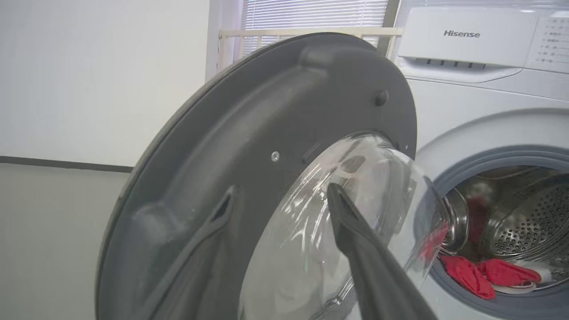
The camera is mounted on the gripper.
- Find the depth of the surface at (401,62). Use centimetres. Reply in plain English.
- That's 40.8 cm.
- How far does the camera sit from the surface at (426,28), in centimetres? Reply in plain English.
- It's about 38.1 cm away.
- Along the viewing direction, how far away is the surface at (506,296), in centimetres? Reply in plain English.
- The depth is 40.6 cm.
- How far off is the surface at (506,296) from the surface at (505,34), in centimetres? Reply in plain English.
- I get 49.5 cm.
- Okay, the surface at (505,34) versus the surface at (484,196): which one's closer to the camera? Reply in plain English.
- The surface at (505,34), I think.
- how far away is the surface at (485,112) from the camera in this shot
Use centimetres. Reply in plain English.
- I'd say 34.9 cm.
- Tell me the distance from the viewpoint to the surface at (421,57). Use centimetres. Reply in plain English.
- Approximately 39.0 cm.
